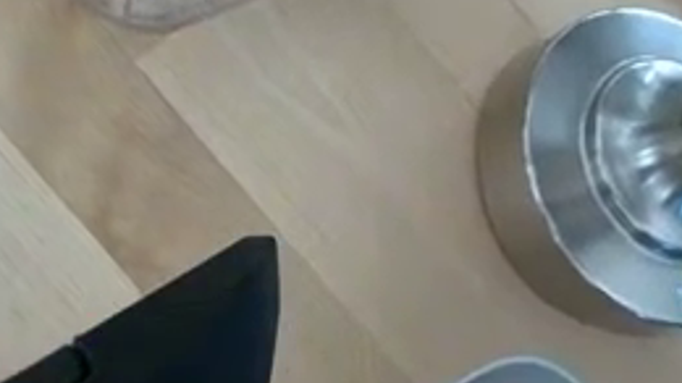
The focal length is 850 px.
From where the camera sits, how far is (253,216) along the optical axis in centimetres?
29.9

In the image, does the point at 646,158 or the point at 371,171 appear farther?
the point at 371,171

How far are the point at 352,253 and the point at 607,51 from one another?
122 millimetres

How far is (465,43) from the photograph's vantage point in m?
0.342

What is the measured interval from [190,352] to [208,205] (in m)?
0.219

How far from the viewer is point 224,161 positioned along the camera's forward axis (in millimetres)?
301

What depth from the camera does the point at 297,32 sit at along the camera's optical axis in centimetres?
32.1

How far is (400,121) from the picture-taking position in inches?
12.78

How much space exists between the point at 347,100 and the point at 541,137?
0.073 metres

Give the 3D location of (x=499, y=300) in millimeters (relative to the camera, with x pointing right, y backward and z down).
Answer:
(60, -320, 40)

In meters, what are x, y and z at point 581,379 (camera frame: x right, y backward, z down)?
(0.092, -0.323, 0.071)

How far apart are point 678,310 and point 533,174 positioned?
72 millimetres

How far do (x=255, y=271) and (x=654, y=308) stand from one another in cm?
23.7

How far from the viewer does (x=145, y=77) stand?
0.299m

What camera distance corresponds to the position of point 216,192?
0.975 feet

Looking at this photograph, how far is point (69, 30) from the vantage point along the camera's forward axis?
295 mm

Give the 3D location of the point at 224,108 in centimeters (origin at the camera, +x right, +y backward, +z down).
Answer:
(-4.0, -30.5, -3.0)

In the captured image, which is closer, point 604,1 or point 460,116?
point 460,116

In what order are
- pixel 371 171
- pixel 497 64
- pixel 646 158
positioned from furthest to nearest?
pixel 497 64
pixel 371 171
pixel 646 158

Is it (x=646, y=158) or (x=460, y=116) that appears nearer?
(x=646, y=158)

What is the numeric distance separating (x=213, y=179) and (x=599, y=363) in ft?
0.531

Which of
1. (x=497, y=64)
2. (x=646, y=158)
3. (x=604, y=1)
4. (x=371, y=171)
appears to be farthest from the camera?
(x=604, y=1)

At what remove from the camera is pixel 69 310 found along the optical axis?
27.5 cm
